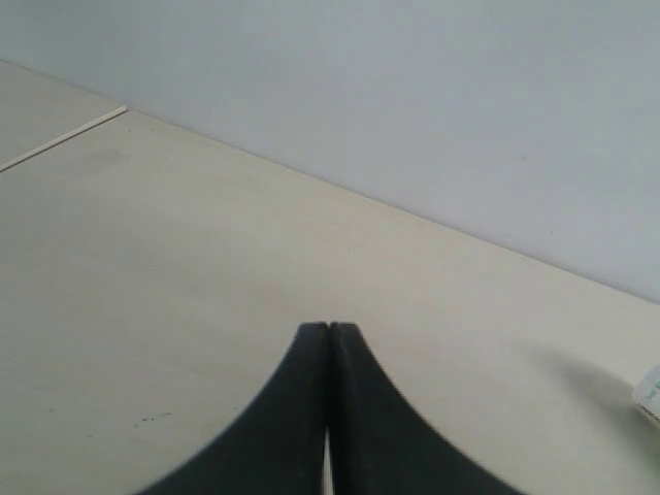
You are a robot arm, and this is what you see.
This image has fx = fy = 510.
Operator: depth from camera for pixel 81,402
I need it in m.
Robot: 0.336
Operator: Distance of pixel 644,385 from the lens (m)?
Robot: 0.471
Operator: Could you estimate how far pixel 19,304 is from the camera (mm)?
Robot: 390
